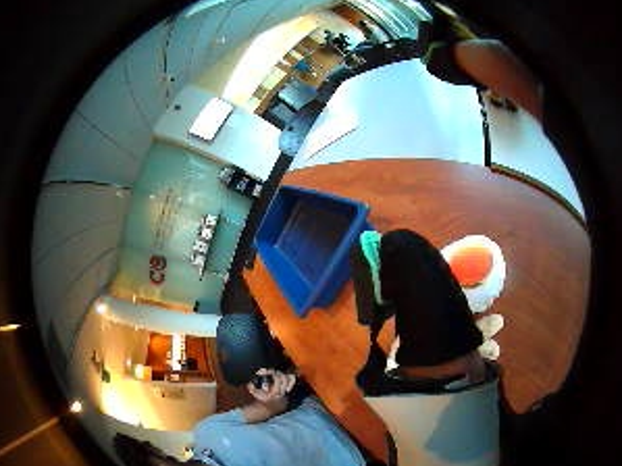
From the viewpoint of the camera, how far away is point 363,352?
236 mm

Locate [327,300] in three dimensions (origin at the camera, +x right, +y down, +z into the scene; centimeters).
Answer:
(3.4, 13.5, 29.7)

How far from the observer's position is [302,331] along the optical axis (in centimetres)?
34.2

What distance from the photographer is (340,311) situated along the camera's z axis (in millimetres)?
298

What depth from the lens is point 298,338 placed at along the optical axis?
0.344 metres

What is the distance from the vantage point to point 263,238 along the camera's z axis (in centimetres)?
56.9

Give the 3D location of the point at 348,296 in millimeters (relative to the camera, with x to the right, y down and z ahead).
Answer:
(77, 128, 298)

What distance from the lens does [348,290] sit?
0.303m

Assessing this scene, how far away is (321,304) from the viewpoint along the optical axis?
0.967 ft

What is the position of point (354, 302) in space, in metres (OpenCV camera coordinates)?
(0.087, 0.135, 0.284)

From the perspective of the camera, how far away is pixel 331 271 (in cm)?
25.1

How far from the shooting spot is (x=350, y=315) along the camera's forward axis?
0.921 ft
